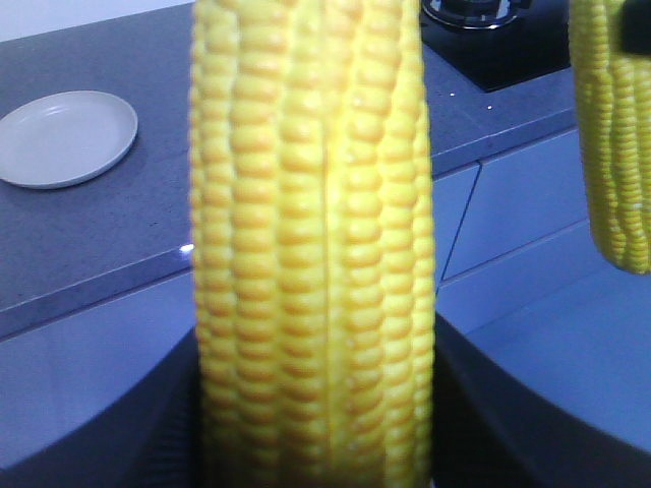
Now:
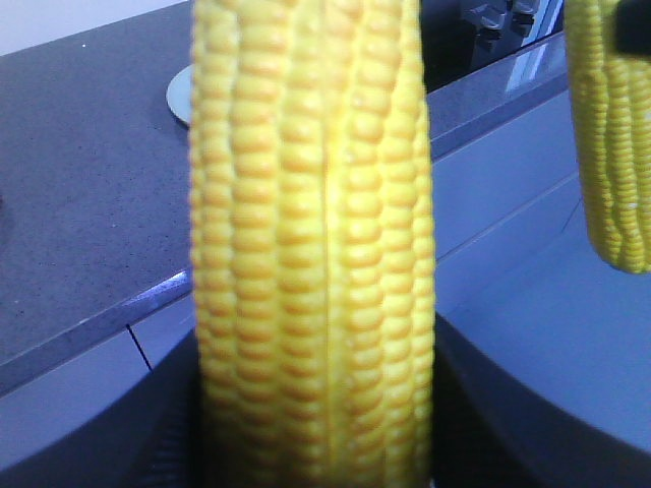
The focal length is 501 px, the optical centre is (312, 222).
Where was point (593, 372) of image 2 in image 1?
[645, 379]
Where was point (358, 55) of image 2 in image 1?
moved
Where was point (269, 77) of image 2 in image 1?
moved
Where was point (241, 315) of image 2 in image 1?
moved
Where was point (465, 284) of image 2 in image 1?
[524, 274]
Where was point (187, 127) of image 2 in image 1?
hidden
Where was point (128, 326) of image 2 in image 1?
hidden
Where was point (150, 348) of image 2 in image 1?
hidden
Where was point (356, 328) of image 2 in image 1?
moved
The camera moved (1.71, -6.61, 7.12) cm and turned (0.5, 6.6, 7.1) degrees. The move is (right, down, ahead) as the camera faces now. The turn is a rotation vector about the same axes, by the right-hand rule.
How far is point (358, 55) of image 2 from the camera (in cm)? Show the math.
In image 1: it moved, so can't triangulate
Depth ~ 8.4 cm
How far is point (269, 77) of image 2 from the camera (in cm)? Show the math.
In image 1: it moved, so can't triangulate
Depth ~ 8.2 cm
